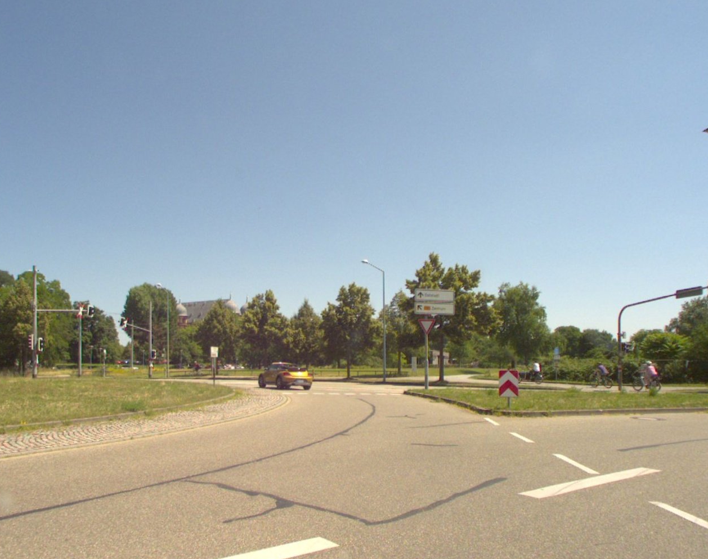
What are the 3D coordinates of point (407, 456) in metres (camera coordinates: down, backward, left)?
(2.67, -8.38, -0.84)

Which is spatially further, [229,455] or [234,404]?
[234,404]

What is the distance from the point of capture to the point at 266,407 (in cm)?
1588

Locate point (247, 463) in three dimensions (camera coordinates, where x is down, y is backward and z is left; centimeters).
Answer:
(259, -750, 149)

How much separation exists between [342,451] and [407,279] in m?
38.5

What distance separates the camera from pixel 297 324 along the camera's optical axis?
63.7 metres

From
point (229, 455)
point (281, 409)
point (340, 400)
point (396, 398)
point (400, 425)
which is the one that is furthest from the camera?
point (396, 398)

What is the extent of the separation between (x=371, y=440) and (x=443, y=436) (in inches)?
69.9

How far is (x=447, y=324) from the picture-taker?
43184 millimetres

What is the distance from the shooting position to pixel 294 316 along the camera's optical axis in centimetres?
6509

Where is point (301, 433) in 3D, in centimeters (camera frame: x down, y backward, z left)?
(302, -1064, 99)

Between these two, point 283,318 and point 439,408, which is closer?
point 439,408

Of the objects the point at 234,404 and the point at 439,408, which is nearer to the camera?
the point at 234,404

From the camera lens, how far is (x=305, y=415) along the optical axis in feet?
45.8

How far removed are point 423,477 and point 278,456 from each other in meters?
2.30

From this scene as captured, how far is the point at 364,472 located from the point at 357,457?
3.90 feet

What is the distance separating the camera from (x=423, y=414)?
15.3 meters

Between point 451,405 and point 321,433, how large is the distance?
8415mm

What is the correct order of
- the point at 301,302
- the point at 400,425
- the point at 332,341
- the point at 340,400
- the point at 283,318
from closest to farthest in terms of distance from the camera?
the point at 400,425
the point at 340,400
the point at 332,341
the point at 283,318
the point at 301,302

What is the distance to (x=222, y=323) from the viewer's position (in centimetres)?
6867

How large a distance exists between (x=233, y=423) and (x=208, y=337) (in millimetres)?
60855

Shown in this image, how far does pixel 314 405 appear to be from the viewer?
17538 millimetres

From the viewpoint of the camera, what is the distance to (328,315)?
50.7 m
